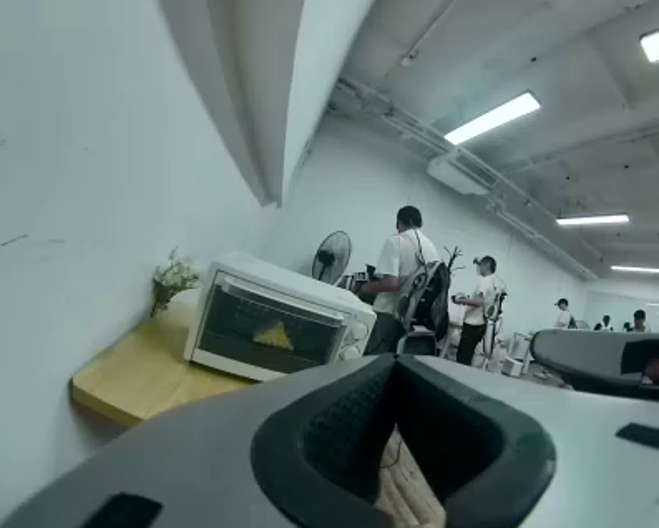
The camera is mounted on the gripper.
Operator: Tell me whether the point at (x=551, y=30) is closer to the camera than the point at (x=389, y=113). (Y/N)
Robot: Y
Operator: Estimate the camera's range to the point at (x=507, y=136). (in cm)
Robot: About 246 cm
Operator: what is distance of the point at (x=175, y=82) to the camera
(in cm)
Robot: About 37 cm
